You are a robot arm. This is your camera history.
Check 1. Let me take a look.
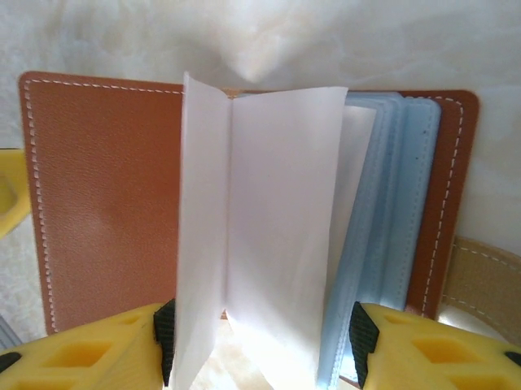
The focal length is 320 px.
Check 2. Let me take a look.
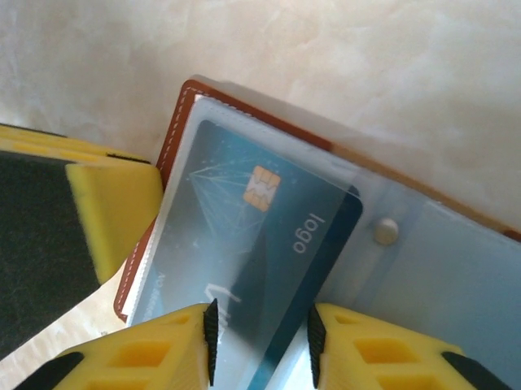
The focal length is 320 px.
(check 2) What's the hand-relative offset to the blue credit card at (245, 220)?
5 millimetres to the left / 26 millimetres up / 12 millimetres forward.

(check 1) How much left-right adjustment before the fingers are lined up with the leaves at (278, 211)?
5 millimetres to the right.

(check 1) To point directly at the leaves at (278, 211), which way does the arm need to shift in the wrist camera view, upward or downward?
Up.

